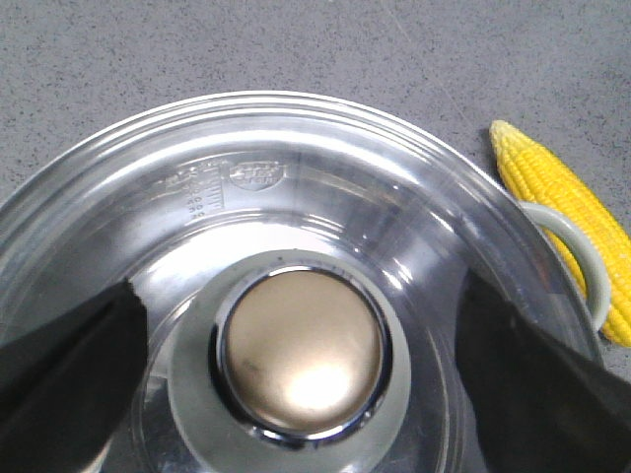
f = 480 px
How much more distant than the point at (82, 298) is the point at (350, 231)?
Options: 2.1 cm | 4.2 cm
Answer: 4.2 cm
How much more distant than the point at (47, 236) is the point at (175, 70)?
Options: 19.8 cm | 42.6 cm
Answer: 19.8 cm
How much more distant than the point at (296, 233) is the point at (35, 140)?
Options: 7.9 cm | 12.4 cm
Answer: 7.9 cm
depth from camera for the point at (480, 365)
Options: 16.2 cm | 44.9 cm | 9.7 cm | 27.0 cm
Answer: 9.7 cm
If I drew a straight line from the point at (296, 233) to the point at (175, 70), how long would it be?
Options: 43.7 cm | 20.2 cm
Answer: 20.2 cm
